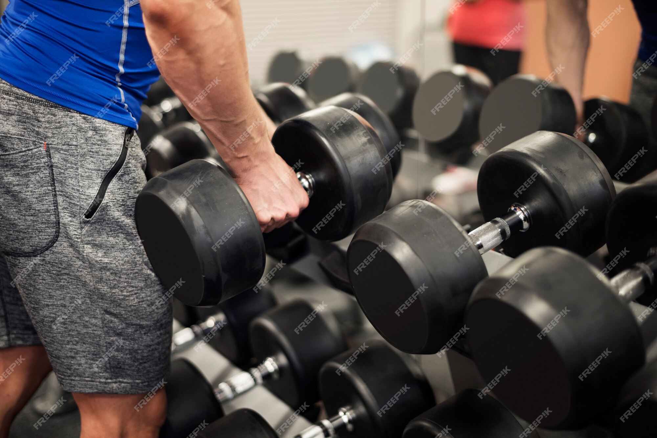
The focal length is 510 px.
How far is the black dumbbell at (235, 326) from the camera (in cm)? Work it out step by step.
Opposite edges: (265, 286), (230, 361)
Real span ≈ 23.1 cm
Span in pixels = √((265 - 230)² + (361 - 286)²) = 83 px
Distance = focal length · real span / span in pixels = 510 · 23.1 / 83 = 141.9 cm
